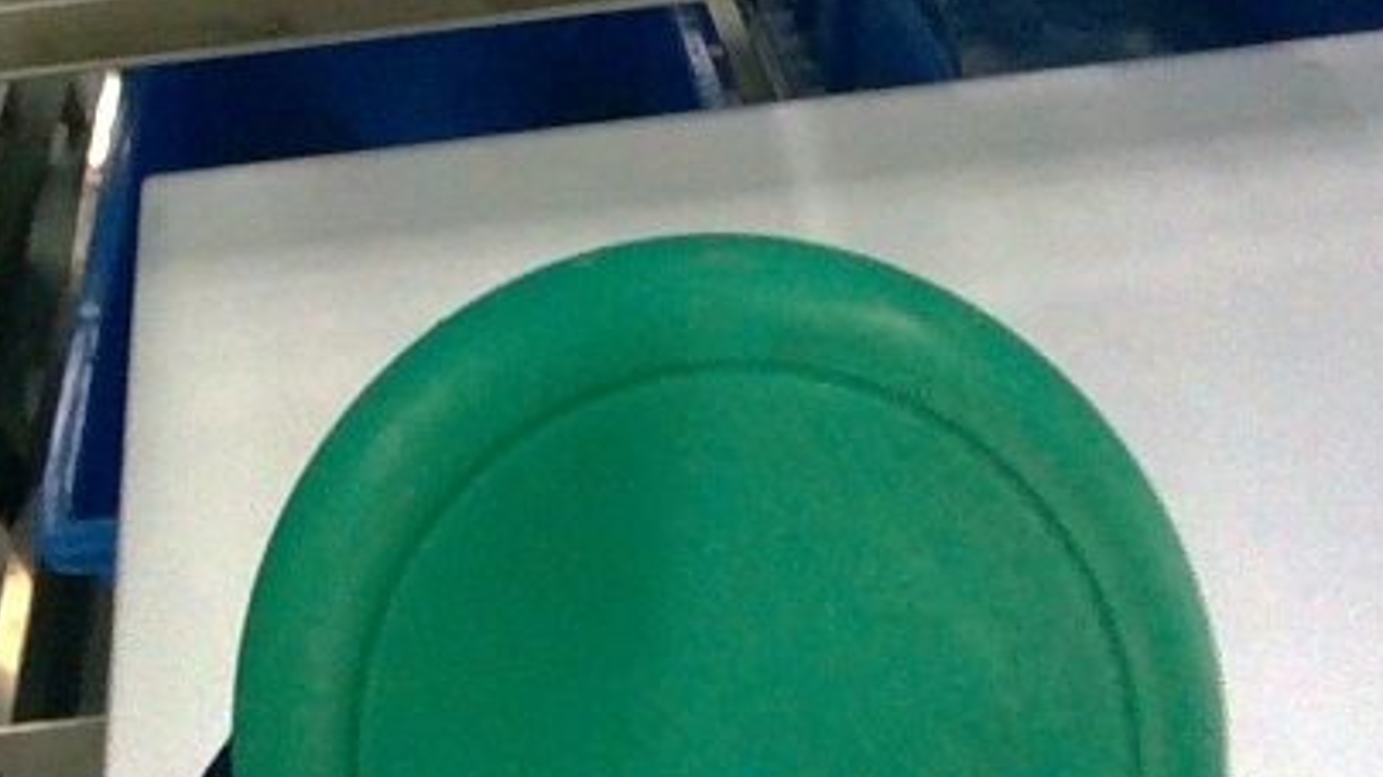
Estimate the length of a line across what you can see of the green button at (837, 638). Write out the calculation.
Actual span ≈ 4.6 cm
Endpoints: (241, 638), (1213, 638)
Span in pixels = 1213 - 241 = 972 px
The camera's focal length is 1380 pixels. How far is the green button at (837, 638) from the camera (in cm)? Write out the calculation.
Depth = focal length * actual span / span in pixels = 1380 * 4.6 / 972 = 6.5 cm
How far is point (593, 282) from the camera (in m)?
0.063
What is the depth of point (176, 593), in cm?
32.9
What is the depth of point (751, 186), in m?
0.394
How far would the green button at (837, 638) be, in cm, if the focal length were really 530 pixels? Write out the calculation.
Depth = focal length * actual span / span in pixels = 530 * 4.6 / 972 = 2.5 cm
